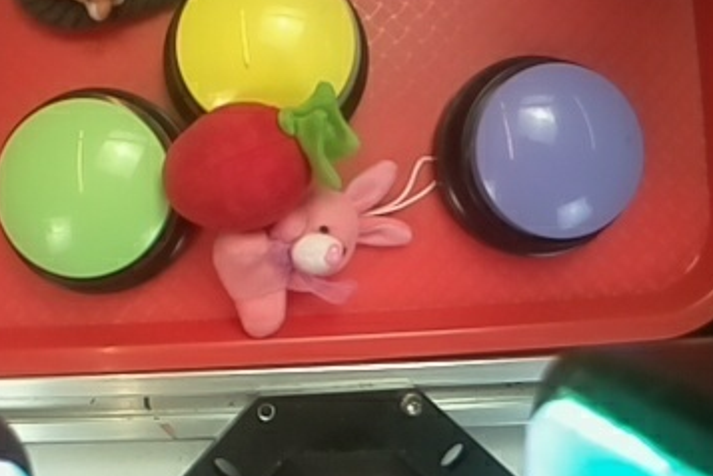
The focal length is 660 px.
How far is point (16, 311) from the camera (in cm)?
28.2
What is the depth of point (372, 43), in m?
0.296
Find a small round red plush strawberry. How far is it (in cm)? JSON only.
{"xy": [228, 169], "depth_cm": 22.9}
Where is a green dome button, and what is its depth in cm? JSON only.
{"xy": [82, 187], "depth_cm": 25.1}
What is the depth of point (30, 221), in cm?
25.2
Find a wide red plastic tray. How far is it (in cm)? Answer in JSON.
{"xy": [606, 293], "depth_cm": 29.6}
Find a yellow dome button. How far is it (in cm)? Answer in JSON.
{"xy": [268, 31], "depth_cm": 25.3}
